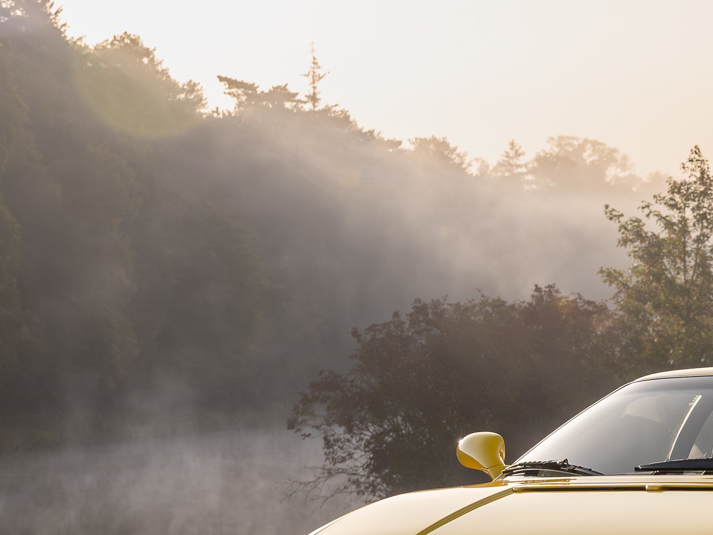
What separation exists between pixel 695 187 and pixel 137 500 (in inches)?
758

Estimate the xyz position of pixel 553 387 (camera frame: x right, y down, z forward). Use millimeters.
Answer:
(3614, 2215, 28474)

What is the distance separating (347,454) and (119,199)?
1090 inches

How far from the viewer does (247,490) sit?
1726 inches

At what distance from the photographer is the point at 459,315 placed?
29.1 m

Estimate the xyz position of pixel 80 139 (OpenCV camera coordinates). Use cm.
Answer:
(-1002, -470, 5977)

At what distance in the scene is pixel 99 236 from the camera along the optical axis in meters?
55.8

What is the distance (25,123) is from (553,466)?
47670mm

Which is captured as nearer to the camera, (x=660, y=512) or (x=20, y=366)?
(x=660, y=512)

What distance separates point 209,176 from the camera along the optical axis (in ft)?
259

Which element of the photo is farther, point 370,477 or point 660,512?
point 370,477

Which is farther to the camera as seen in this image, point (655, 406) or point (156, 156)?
point (156, 156)

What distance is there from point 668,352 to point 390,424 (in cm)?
541

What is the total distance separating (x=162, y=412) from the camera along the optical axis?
63180 millimetres

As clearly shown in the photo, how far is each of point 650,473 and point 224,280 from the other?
2370 inches

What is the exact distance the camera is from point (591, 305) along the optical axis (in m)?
30.5

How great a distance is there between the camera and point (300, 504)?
3865 centimetres

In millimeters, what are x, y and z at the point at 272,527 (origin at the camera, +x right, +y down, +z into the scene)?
(-1910, 6047, 36647)

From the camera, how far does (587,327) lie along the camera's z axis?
29.5 m

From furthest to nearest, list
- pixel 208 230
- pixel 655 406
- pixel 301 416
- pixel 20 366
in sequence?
1. pixel 208 230
2. pixel 20 366
3. pixel 301 416
4. pixel 655 406

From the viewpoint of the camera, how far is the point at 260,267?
220 ft

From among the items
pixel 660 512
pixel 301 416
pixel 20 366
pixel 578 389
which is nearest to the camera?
pixel 660 512

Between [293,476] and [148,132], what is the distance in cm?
3220
